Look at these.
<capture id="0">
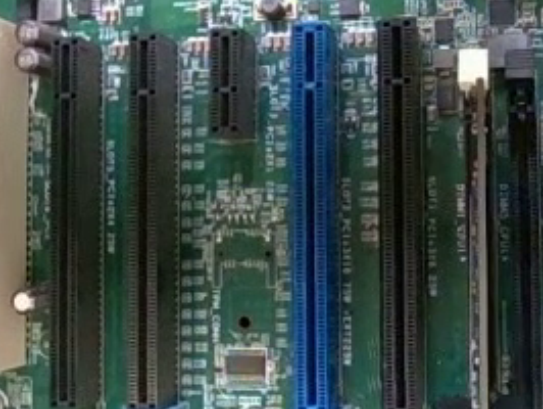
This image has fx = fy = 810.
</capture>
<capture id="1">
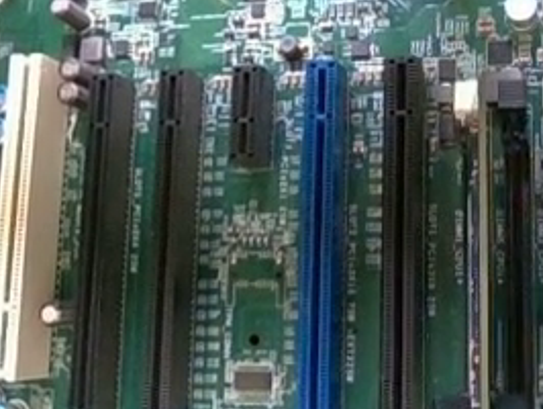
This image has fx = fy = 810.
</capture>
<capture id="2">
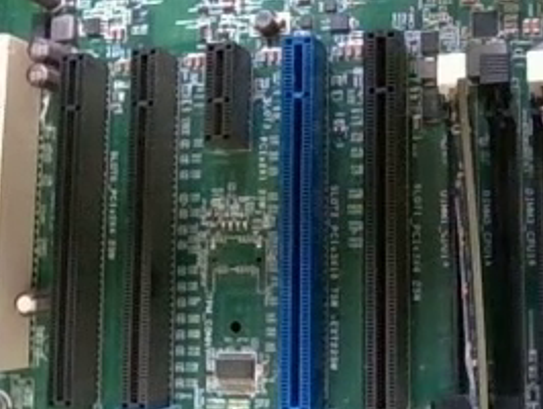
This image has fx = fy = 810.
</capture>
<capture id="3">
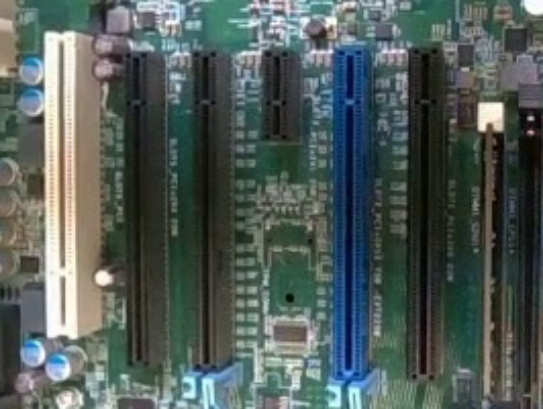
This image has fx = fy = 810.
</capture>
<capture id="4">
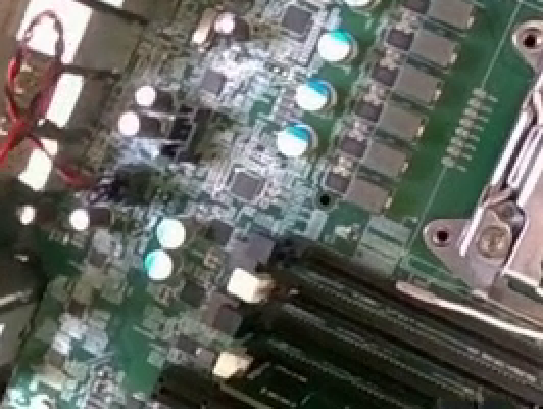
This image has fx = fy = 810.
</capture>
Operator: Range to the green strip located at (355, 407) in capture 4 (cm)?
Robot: 20.5cm.
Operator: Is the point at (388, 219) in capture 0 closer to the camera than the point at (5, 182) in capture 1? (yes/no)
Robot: Yes.
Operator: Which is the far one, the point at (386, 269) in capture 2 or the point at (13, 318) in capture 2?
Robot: The point at (13, 318) in capture 2.
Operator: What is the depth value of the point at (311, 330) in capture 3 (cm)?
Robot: 23.2cm.
